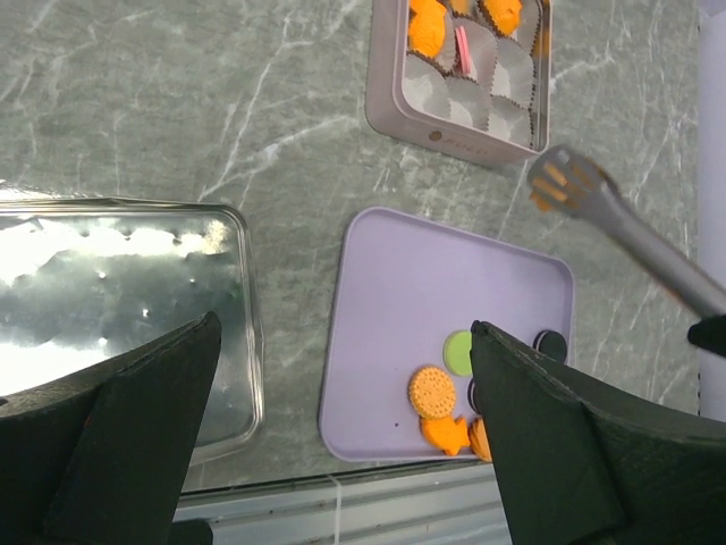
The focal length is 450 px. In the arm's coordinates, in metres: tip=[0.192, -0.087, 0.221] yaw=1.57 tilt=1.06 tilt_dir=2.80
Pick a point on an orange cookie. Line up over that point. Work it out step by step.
Orange cookie: pixel (545, 203)
Where the gripper would land: (210, 317)
Gap right in the picture ≈ 0.244 m
Gap up in the picture ≈ 0.097 m
Picture right, in the arm's axes = (cos(yaw), sin(yaw)) = (cos(1.57), sin(1.57)) = (0.001, 1.000)
Picture up, in the arm's axes = (-sin(yaw), cos(yaw)) = (-1.000, 0.001)
Move = gap right × picture right + gap up × picture up = 0.244 × (0.001, 1.000) + 0.097 × (-1.000, 0.001) = (-0.097, 0.244) m
New position = tip + move = (0.192, -0.087) + (-0.097, 0.244) = (0.095, 0.157) m
Distance to move = √((-0.097)² + 0.244²) = 0.263 m
Lined up already (within 0.02 m)? 0.263 ≥ 0.02, so no
